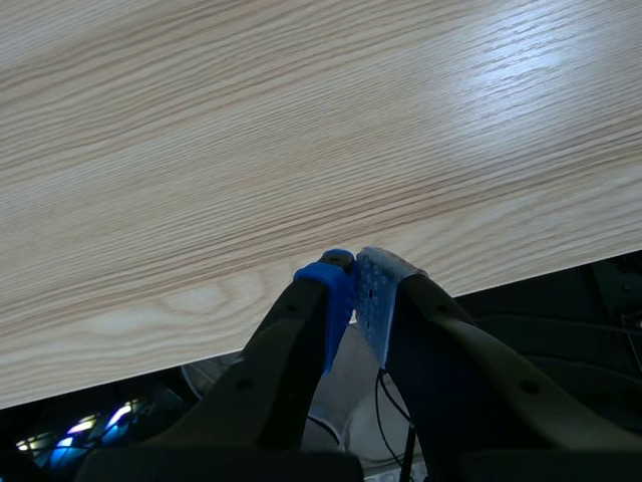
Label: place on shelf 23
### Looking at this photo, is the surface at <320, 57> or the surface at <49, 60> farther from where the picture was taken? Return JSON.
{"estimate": "surface at <49, 60>"}

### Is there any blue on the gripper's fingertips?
Yes, there is blue on the gripper's fingertips.

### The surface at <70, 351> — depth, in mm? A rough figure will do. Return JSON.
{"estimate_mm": 203}

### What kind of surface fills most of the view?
It is a light tabletop with a wood-grain pattern.

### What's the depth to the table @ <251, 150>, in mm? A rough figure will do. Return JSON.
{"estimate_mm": 196}

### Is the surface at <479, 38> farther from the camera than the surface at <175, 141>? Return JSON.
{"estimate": false}

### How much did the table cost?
Can't tell from the photo.

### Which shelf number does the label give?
Shelf 23

